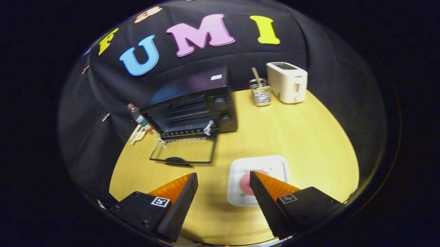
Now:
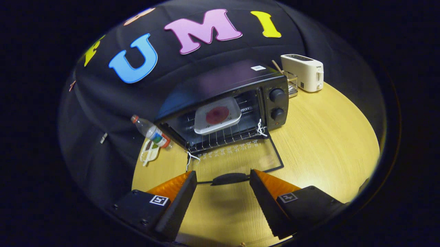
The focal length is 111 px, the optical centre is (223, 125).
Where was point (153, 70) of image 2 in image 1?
[154, 67]
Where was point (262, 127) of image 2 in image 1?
[211, 128]
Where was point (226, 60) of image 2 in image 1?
[216, 64]
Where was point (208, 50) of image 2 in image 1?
[201, 54]
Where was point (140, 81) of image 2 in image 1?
[143, 75]
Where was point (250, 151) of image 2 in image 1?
[201, 145]
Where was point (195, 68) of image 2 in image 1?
[188, 69]
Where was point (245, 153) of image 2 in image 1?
[197, 146]
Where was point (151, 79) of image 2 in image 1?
[151, 74]
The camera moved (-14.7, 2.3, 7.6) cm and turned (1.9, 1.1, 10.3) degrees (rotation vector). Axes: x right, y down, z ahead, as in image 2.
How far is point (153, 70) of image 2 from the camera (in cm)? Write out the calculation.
Match in image 1: (154, 67)
Lens distortion: too large to triangulate
Depth by eye ≈ 46.8 cm
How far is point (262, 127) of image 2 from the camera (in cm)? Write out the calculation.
Match in image 1: (211, 128)
Lens distortion: small
With the camera's turn undone = (211, 128) rotated by (-1.9, -1.1, -10.3) degrees = (210, 134)
Shift in x = 210 - 262 = -52 px
Pixels from centre = 210 - 223 = -13 px
Depth = (focal length · move right - pixels from centre · move ahead) / shift = (111 · (-14.7) - (-13) · 7.6) / (-52) = (-1631.7 - (-98.8)) / (-52) = -1532.9 / (-52) = 29.5 cm
